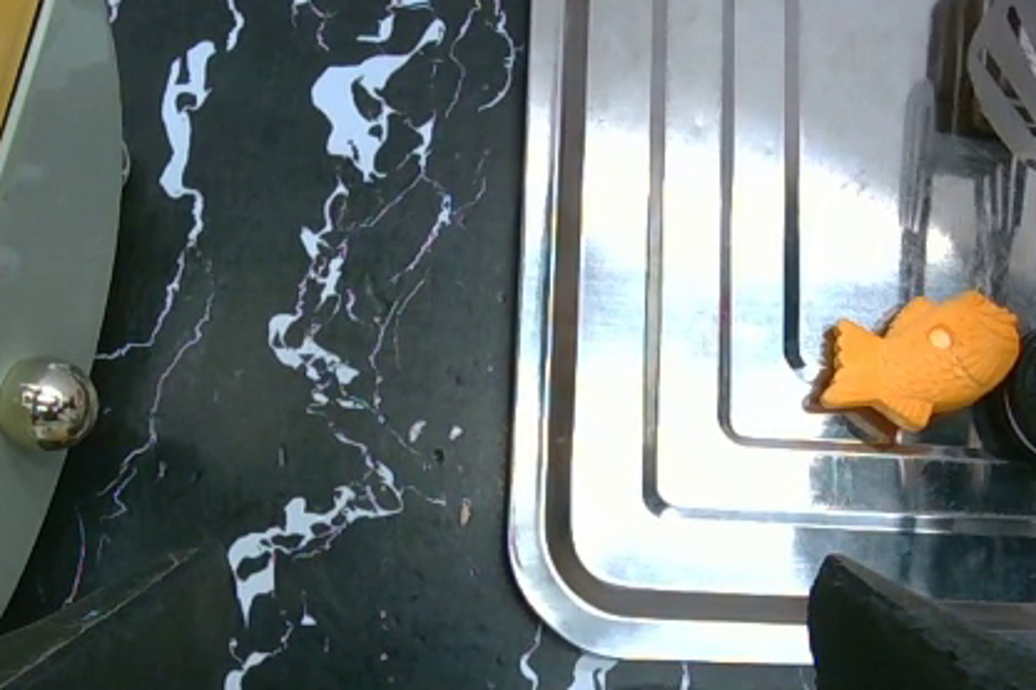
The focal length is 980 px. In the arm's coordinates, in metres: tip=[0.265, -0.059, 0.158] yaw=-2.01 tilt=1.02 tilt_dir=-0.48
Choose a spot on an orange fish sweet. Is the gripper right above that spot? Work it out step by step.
Orange fish sweet: pixel (940, 357)
Spot straight below the gripper: (488, 587)
Error right in the picture ≈ 0.135 m
Error up in the picture ≈ 0.069 m
Picture right, in the arm's axes = (cos(yaw), sin(yaw)) = (cos(-2.01), sin(-2.01)) = (-0.425, -0.905)
Picture up, in the arm's axes = (-sin(yaw), cos(yaw)) = (0.905, -0.425)
Move = error right · picture right + error up · picture up = 0.135 · (-0.425, -0.905) + 0.069 · (0.905, -0.425) = (0.005, -0.151) m
Goal = tip + move = (0.265, -0.059) + (0.005, -0.151) = (0.270, -0.210) m
Distance to move = √(0.005² + (-0.151)²) = 0.151 m
Lined up (within 0.02 m)? 0.151 ≥ 0.02, so no
